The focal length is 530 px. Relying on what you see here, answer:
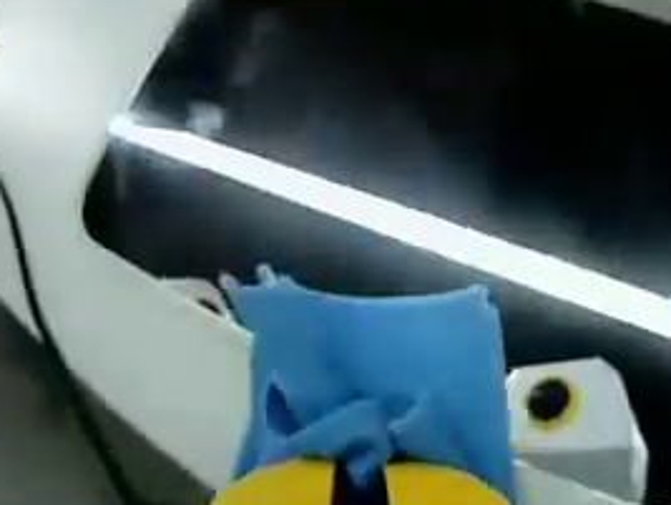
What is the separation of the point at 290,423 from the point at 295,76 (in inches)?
4.42

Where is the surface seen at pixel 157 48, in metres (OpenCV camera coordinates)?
(-0.079, -0.089, 0.213)

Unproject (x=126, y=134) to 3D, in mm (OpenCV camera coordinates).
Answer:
(-83, -46, 197)

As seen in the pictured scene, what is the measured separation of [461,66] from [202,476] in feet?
0.486

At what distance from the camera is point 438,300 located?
0.116 metres

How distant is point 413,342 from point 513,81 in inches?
3.20

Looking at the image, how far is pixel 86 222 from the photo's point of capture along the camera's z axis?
193 mm

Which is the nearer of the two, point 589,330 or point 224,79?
point 589,330

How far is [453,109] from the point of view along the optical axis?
14.6 centimetres

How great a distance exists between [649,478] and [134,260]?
0.171 meters

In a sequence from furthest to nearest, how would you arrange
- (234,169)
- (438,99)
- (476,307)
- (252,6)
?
1. (252,6)
2. (234,169)
3. (438,99)
4. (476,307)

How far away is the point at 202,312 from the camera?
0.534 ft

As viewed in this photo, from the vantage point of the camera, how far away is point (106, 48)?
23.0 centimetres

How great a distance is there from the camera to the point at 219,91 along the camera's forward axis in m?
0.183

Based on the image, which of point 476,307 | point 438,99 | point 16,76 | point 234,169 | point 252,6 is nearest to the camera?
point 476,307

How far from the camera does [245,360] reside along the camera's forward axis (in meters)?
0.156

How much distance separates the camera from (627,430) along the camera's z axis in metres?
0.106

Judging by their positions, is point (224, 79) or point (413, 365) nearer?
point (413, 365)

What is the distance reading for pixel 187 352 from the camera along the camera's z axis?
16.5cm

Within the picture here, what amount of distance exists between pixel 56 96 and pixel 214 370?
17.5 cm

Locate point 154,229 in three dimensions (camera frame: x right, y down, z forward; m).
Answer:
(-0.063, -0.007, 0.177)
